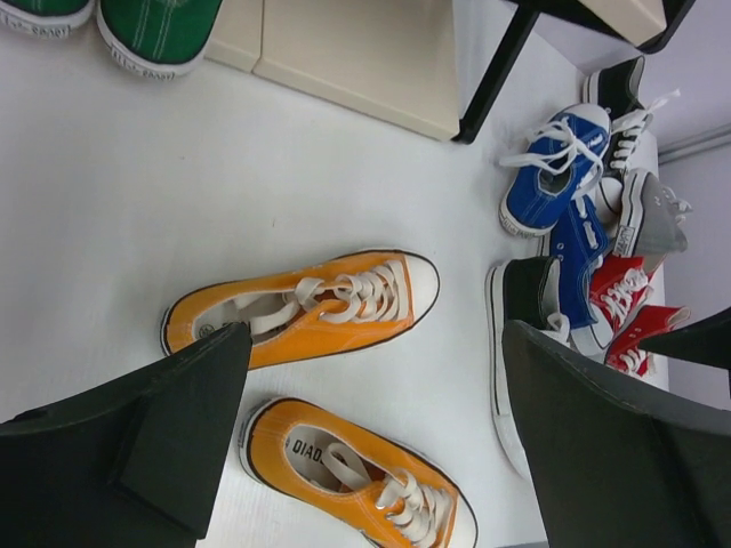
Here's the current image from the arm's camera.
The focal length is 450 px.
Which is closer to the tips of the gripper's fingers, the black shoe at (521,288) or the white toe cap at (423,273)?
The white toe cap.
In image coordinates, must the orange shoe at (303,451) move up or down to reach the black shoe at (521,288)?
Up.
which way should the gripper go, right or left, to give the green shoe at (155,39) more room?
Right.
Which way must the orange shoe at (303,451) move to reach the green shoe at (155,39), left or right?
Left.
